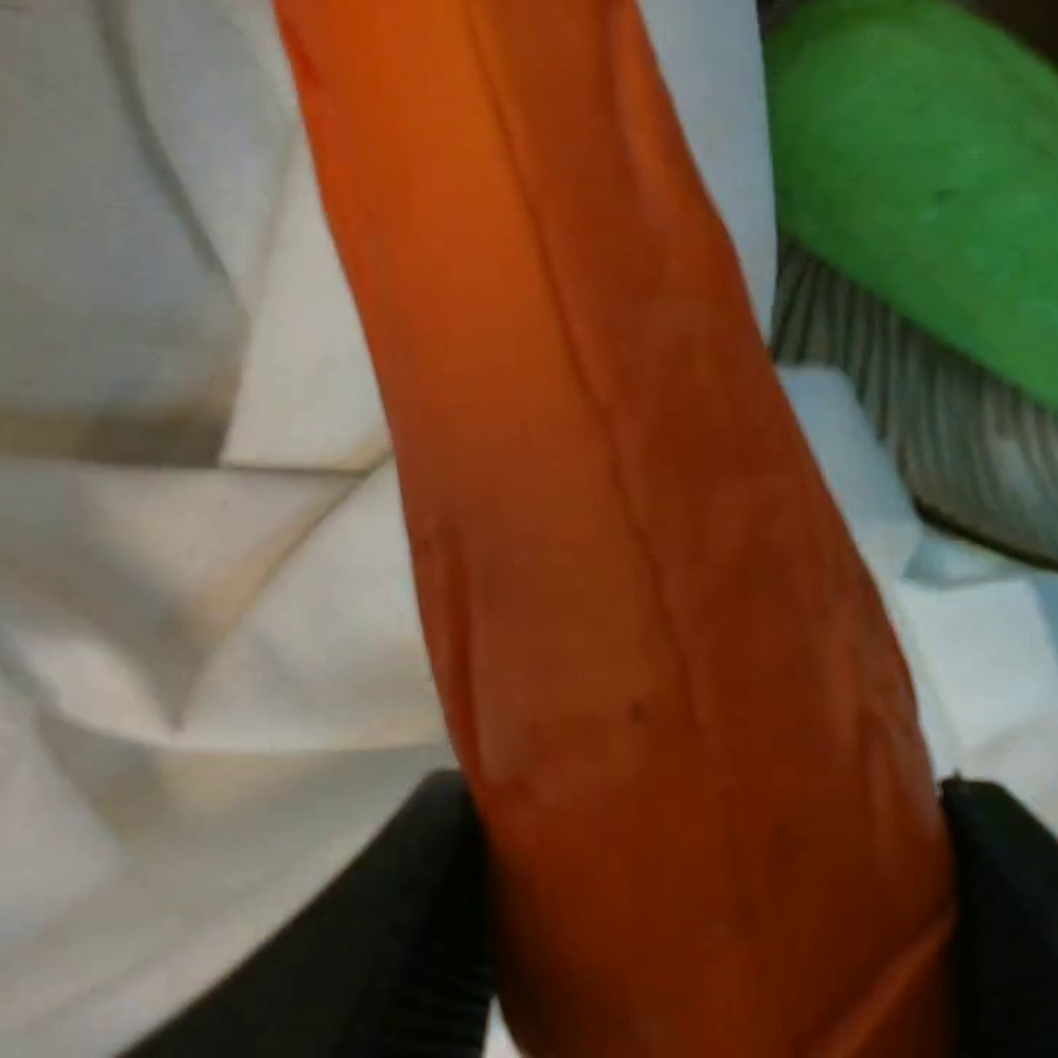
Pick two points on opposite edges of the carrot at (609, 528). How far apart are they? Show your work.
Actual span ≈ 3.2 cm
Edge pixels: (415, 573), (820, 480)
Span in pixels = √((820 − 415)² + (573 − 480)²) = 416 px
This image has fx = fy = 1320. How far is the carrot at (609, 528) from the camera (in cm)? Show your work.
Distance from the camera = focal length × actual span / span in pixels = 1320 × 3.2 / 416 = 10.2 cm
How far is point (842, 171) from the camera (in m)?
0.232
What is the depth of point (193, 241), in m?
0.248
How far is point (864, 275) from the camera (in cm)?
24.5
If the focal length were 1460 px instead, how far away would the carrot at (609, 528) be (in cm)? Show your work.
Distance from the camera = focal length × actual span / span in pixels = 1460 × 3.2 / 416 = 11.2 cm
